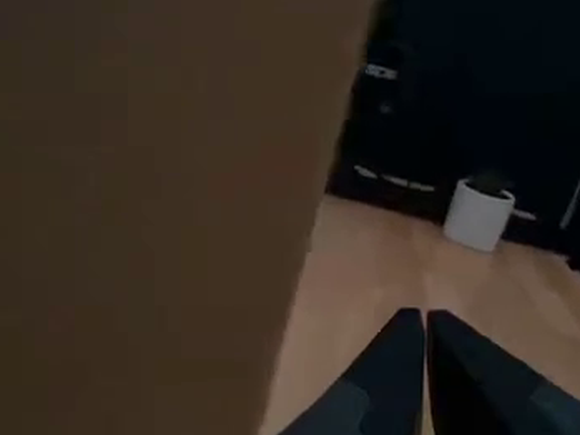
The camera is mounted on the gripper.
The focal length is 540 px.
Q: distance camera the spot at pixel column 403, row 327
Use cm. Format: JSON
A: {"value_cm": 9.2}
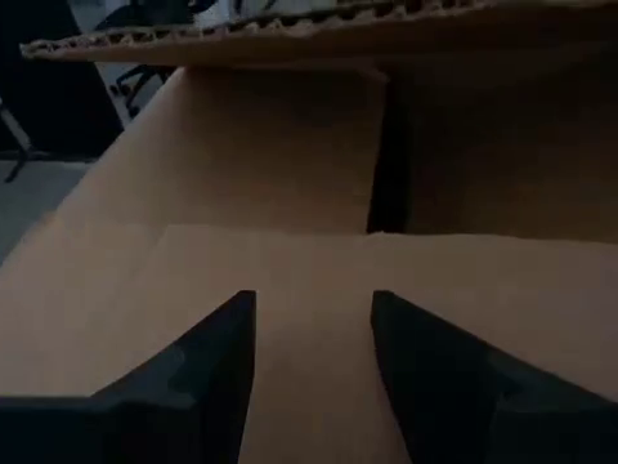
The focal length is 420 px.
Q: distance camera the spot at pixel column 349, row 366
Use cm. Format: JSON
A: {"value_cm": 10.5}
